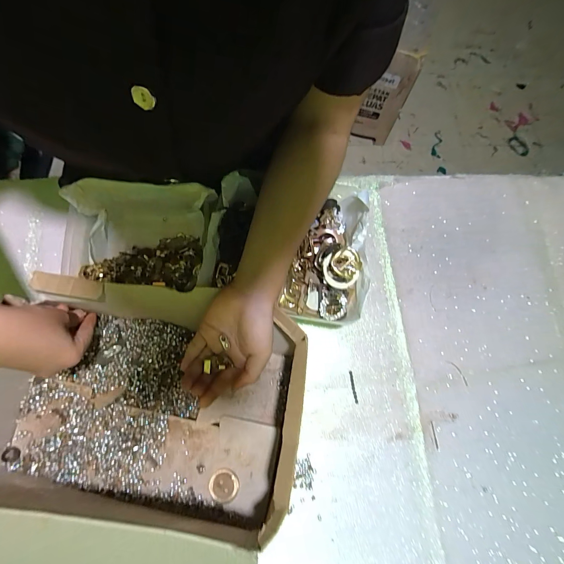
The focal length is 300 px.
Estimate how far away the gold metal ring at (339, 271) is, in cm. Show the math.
Endpoints: (342, 247), (342, 290)
True size ≈ 5.5 cm
Size in pixels = 290 - 247 = 43 px
Depth = focal length * true size / size in pixels = 300 * 5.5 / 43 = 38.4 cm
